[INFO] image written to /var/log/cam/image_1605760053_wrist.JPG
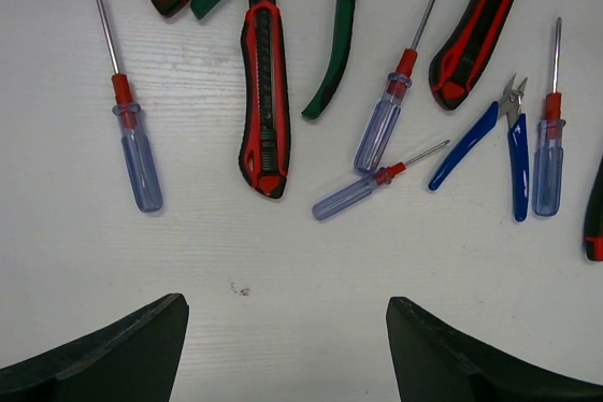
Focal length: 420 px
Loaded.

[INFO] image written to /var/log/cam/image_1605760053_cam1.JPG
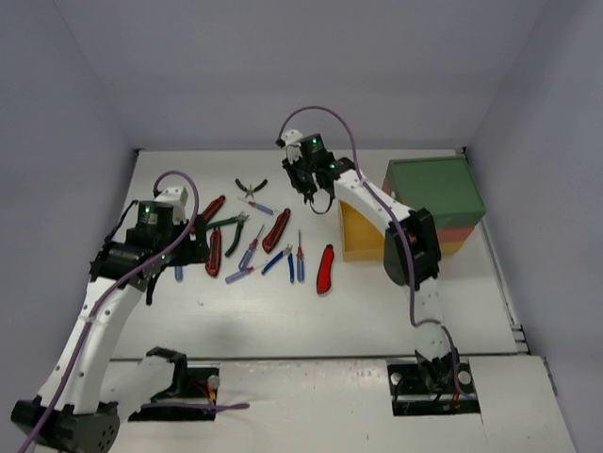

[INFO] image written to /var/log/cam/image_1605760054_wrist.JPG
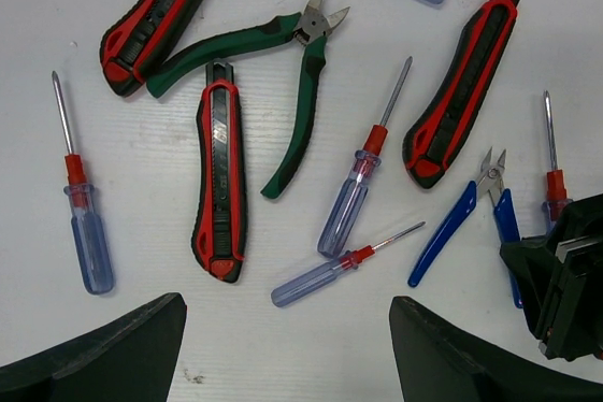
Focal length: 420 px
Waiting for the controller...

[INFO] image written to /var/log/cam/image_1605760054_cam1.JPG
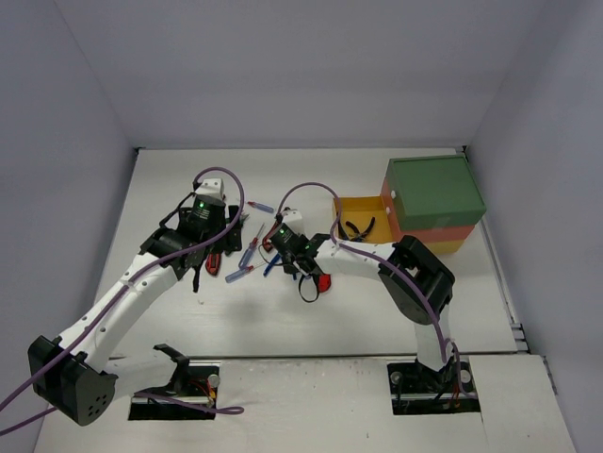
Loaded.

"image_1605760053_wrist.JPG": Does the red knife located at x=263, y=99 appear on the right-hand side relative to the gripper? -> No.
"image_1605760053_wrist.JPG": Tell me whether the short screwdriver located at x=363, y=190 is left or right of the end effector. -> Right.
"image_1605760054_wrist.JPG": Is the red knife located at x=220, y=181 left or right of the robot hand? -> Left.
